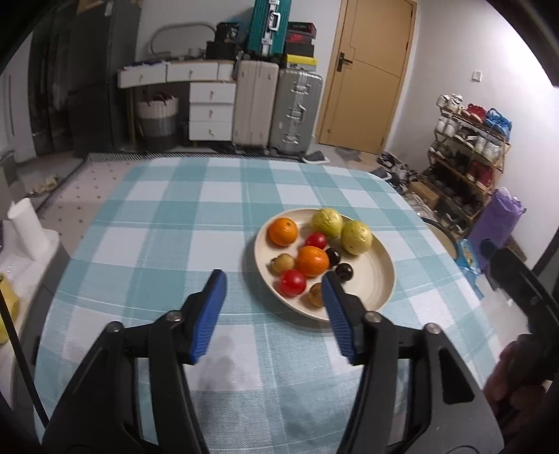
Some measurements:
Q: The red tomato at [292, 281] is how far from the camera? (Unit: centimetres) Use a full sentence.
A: Along the camera's viewing axis, the red tomato at [292, 281] is 24.6 cm out.
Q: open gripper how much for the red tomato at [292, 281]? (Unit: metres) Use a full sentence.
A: Width-wise, the red tomato at [292, 281] comes in at 0.032 m.
